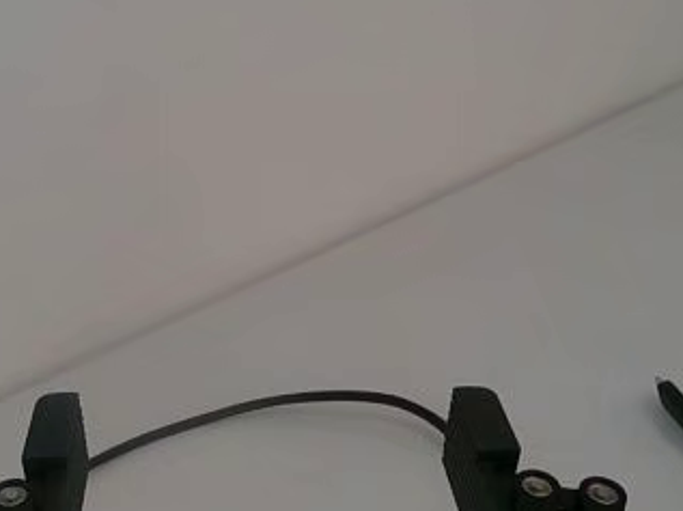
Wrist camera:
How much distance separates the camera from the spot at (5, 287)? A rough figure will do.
about 443 mm
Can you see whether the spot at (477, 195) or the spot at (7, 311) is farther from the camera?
the spot at (477, 195)
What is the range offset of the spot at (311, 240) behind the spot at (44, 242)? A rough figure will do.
about 118 mm
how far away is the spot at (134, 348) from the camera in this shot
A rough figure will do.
about 445 mm
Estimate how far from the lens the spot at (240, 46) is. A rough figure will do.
about 495 mm
